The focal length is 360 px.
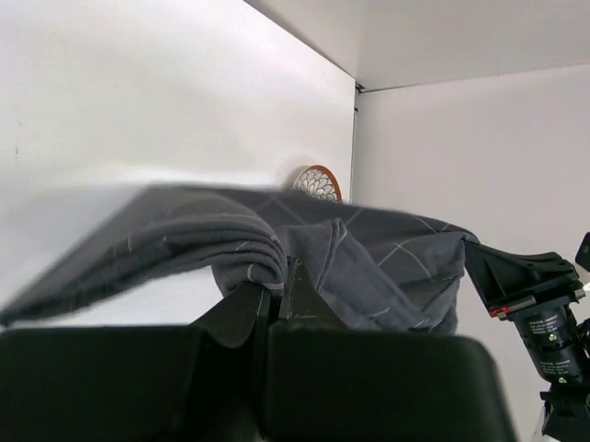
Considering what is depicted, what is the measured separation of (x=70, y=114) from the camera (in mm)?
409

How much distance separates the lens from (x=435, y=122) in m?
0.899

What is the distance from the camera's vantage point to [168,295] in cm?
52.9

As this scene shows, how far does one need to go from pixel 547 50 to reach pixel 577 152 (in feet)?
0.694

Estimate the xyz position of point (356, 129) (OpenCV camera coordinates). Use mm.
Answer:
(173, -267, 1019)

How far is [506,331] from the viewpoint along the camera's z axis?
792mm

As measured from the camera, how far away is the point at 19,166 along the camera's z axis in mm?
373

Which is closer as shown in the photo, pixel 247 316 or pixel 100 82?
pixel 247 316

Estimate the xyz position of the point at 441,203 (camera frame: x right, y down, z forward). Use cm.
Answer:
(35.8, -5.2, 88.6)

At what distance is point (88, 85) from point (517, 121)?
2.698 feet

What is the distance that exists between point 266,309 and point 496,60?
863 mm

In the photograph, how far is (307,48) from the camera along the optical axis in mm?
773

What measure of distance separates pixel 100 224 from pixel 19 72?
0.178m

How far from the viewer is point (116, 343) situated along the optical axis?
0.033 meters

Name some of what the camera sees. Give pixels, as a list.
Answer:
- cloth (303,248)

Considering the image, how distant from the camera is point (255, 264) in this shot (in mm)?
133

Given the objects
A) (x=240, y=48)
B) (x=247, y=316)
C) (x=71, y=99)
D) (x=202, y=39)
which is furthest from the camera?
(x=240, y=48)

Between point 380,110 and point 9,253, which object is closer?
point 9,253
